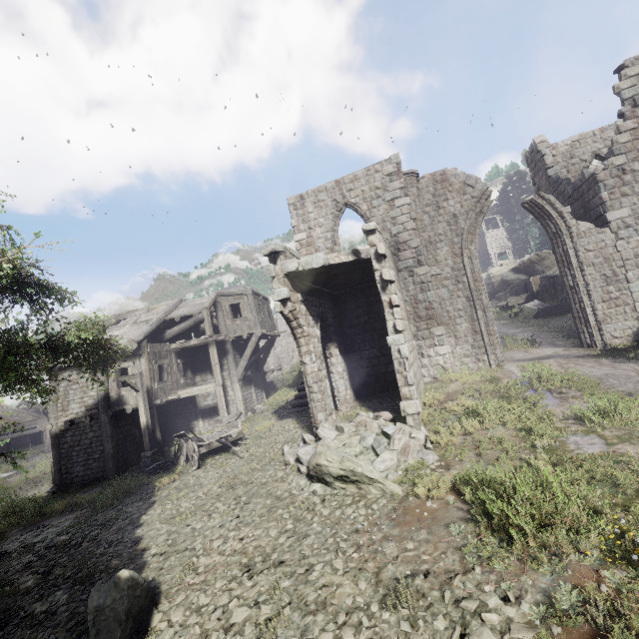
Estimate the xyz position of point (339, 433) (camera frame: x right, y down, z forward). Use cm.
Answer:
(59, 331, 925)

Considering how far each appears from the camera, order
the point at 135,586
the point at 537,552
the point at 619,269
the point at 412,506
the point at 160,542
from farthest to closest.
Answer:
1. the point at 619,269
2. the point at 160,542
3. the point at 412,506
4. the point at 135,586
5. the point at 537,552

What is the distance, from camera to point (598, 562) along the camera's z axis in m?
4.09

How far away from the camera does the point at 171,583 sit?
5.76 m

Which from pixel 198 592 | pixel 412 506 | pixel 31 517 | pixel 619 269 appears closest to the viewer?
pixel 198 592

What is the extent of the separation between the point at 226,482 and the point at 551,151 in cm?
2330

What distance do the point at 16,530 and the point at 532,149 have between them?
28.8 meters

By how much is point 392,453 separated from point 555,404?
478cm

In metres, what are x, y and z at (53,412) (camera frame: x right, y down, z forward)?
(-13.21, 4.64, 15.87)

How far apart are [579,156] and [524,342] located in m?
11.3

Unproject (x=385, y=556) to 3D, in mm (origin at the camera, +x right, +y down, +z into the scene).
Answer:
(1047, 3740, 5039)

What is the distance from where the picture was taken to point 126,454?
53.3 feet

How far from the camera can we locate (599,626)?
11.0 ft

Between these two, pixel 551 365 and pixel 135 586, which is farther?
pixel 551 365

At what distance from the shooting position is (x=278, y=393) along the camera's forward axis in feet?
87.5

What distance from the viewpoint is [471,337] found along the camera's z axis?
562 inches

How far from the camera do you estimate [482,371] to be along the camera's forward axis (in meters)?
13.6

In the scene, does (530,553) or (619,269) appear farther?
(619,269)

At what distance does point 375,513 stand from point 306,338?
20.1 feet

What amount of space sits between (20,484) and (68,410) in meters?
10.7

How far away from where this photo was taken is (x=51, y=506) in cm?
1309

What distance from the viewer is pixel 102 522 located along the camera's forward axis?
9273 mm

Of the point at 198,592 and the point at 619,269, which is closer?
the point at 198,592
